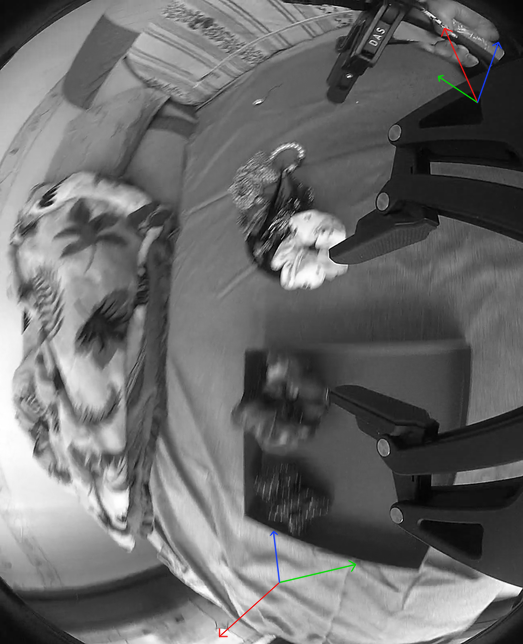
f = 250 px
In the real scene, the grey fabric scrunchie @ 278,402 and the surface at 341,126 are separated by 14.5 inches, point to point.
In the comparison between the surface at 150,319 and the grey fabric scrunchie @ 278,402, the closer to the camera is the grey fabric scrunchie @ 278,402.
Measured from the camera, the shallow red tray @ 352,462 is 8.5 inches away.
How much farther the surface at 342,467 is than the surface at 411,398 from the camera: 1.2 inches.
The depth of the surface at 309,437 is 8.6 inches.
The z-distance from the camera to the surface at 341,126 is 10.1 inches.
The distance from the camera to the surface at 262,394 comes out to 9.7 inches.
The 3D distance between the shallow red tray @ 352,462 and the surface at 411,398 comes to 3.6 inches.
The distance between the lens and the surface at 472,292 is 6.5 inches.
